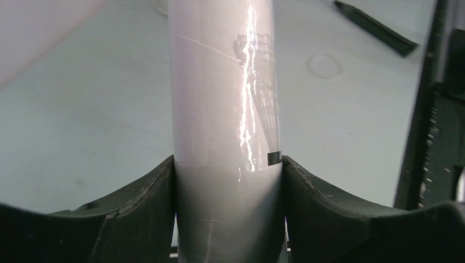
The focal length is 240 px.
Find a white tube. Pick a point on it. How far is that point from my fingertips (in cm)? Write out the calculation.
Where the fingertips would meet: at (231, 160), depth ~ 14.9 cm
White tube: at (221, 30), depth ~ 10.6 cm
Forward = object depth - fingertip depth = 10.6 - 14.9 = -4.3 cm
Right of the fingertips ~ -0.4 cm
Down from the fingertips ~ -6.4 cm
Total distance = sqrt(forward**2 + right**2 + down**2) = sqrt((-4.3)**2 + (-0.4)**2 + (-6.4)**2) = 7.7 cm
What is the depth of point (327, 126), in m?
0.41
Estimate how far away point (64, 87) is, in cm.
44.9
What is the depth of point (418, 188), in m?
0.36
